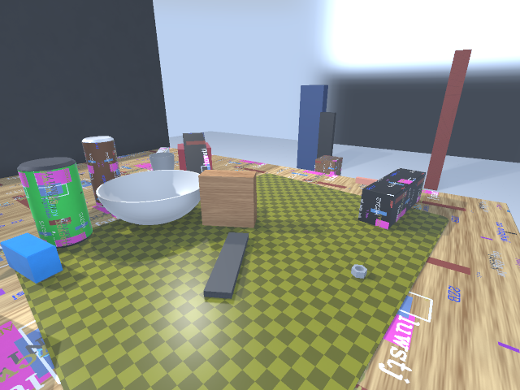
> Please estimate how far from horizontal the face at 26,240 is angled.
0°
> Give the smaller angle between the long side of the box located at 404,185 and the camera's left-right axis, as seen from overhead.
47°
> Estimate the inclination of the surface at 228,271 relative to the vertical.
90°
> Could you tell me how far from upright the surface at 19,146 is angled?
0°
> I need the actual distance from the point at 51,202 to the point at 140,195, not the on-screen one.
0.17 m
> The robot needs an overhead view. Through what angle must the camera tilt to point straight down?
69°
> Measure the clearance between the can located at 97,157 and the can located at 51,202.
0.09 m
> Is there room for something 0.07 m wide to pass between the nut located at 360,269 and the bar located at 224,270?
yes
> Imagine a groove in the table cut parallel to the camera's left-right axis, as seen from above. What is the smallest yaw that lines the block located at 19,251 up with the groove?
29°
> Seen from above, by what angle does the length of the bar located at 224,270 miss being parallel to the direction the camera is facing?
6°
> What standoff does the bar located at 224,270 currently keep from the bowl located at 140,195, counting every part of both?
0.08 m
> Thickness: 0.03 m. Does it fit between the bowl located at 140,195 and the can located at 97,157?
no
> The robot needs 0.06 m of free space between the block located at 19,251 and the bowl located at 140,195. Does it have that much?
yes
